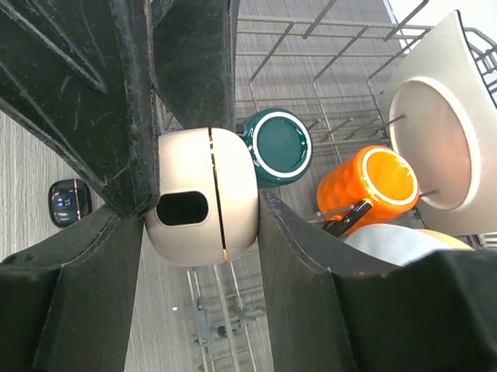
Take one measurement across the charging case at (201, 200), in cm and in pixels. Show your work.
Actual span ≈ 5.2 cm
Opposite edges: (201, 128), (201, 265)
Span in the image = 265 - 128 = 137 px
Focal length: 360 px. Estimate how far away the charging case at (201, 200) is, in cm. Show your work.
Depth = focal length * actual span / span in the image = 360 * 5.2 / 137 = 13.7 cm
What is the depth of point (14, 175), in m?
0.39
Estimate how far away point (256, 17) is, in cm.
37.6
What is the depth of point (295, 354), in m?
0.08
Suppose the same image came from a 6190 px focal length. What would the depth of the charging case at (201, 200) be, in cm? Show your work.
Depth = focal length * actual span / span in the image = 6190 * 5.2 / 137 = 234.9 cm
